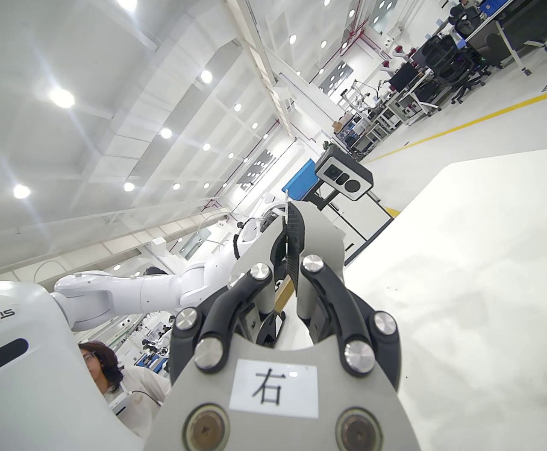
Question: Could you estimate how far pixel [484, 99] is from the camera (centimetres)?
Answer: Estimated at 244.3 cm.

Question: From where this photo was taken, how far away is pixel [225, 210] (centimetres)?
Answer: Estimated at 638.7 cm.

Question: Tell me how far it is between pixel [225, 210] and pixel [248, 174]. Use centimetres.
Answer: Approximately 137.3 cm.

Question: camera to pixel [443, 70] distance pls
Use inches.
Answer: Pixel [443, 70] sits about 127.9 in away.

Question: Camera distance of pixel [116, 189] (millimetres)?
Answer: That's 3749 mm.

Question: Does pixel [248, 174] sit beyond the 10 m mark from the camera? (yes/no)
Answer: no

